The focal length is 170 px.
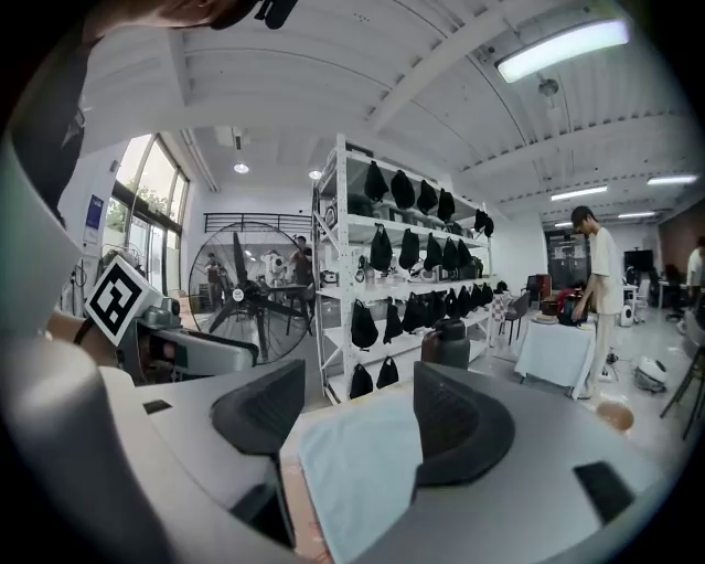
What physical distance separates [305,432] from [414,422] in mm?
275

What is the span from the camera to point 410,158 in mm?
1907

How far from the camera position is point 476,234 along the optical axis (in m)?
1.704

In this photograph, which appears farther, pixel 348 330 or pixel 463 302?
pixel 463 302

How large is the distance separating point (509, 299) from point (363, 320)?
2728 mm

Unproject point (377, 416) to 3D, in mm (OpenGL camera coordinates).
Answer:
(67, -361, -373)

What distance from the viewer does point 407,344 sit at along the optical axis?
1.064 m

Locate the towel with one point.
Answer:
(358, 465)

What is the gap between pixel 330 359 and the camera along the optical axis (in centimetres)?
113.6

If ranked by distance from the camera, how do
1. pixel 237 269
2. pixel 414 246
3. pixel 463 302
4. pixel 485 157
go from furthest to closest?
pixel 485 157 > pixel 463 302 > pixel 414 246 > pixel 237 269

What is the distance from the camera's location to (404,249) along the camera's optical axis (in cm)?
100.3

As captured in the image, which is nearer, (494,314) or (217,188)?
(494,314)

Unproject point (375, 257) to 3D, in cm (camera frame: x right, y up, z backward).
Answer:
(13.2, 13.8, -93.3)

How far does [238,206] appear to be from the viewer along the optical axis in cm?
546.7

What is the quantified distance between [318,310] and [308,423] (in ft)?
3.498

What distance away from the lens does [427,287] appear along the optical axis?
1.151m

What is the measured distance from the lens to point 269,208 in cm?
582.7

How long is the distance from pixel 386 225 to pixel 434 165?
6.997ft
